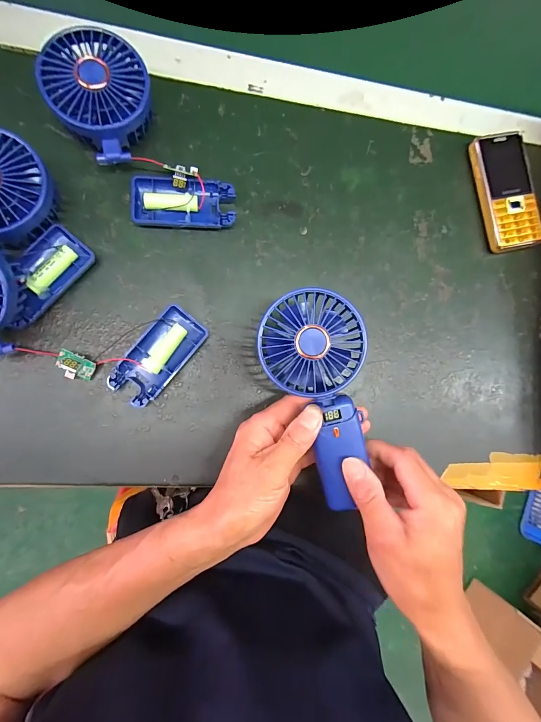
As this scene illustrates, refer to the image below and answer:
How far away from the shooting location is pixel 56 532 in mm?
898

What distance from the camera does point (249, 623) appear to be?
26.8 centimetres

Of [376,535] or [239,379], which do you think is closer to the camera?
[376,535]

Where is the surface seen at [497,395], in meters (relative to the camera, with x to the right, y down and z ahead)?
(0.250, 0.038, 0.367)

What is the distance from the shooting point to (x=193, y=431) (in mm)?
317

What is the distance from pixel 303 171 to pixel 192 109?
0.416 feet

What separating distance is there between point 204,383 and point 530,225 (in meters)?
0.39

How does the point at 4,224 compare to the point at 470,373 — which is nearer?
the point at 4,224

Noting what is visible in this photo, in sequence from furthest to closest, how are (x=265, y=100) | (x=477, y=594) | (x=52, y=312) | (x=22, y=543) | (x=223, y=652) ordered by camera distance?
(x=477, y=594)
(x=22, y=543)
(x=265, y=100)
(x=52, y=312)
(x=223, y=652)

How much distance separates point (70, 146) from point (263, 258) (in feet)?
0.69

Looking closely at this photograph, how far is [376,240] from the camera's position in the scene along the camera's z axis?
0.36m

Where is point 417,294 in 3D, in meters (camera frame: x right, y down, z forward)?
(0.159, -0.072, 0.361)

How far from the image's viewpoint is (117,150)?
0.30 meters

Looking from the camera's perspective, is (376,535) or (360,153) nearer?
(376,535)

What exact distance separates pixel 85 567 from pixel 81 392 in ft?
0.48

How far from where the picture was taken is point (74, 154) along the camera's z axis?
0.32 meters

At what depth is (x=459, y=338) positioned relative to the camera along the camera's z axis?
0.37 metres

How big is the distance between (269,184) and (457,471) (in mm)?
361

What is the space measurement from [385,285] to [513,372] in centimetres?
17.4

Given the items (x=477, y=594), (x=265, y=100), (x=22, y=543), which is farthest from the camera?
(x=477, y=594)

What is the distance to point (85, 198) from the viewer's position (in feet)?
1.04

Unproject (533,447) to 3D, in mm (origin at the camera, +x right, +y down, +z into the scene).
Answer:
(291, 96, 370)

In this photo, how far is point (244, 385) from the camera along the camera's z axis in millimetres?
329
